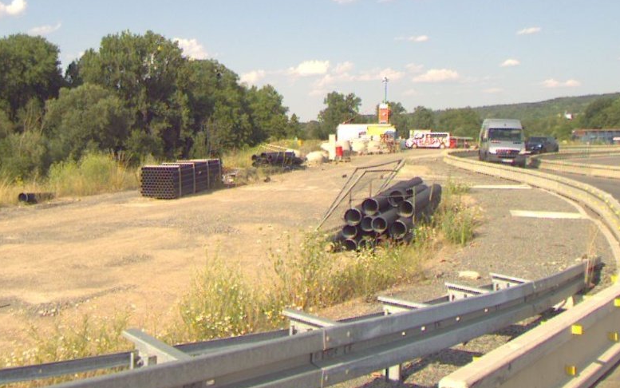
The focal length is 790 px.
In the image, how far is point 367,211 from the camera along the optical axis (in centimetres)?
1595

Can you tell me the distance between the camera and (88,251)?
50.3 feet

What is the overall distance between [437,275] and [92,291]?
4.99 metres

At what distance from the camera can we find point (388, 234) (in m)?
13.6

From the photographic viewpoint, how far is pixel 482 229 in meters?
16.4

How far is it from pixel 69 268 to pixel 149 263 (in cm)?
145

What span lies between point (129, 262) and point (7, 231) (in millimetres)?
5388

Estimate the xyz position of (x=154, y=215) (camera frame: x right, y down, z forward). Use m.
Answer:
(-4.06, 0.57, 20.46)

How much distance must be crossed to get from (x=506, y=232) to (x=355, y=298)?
6720 millimetres

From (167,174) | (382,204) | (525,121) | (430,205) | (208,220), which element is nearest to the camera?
(382,204)

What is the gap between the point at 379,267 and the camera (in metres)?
10.8

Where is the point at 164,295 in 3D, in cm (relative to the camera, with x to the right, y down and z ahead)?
(-213, 145, 1159)

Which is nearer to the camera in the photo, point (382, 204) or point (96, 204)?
point (382, 204)

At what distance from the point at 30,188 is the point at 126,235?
996 centimetres

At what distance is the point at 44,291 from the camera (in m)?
11.8

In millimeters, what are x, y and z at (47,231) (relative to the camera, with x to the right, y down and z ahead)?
(-6149, 892, 17982)

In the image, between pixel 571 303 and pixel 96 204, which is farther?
pixel 96 204

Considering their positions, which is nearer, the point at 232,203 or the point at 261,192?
the point at 232,203

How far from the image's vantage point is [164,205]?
23.0m

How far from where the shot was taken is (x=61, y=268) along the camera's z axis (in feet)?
44.4

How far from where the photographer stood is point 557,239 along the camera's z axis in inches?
573

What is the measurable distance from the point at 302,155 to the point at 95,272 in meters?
38.5

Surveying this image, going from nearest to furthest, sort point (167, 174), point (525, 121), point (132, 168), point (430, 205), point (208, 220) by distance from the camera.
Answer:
point (430, 205)
point (208, 220)
point (167, 174)
point (132, 168)
point (525, 121)
